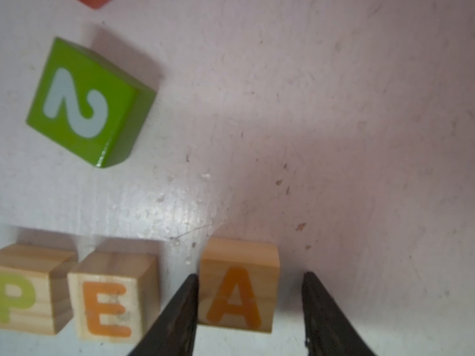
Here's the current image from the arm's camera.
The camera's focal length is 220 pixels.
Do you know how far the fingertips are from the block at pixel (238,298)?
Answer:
1.5cm.
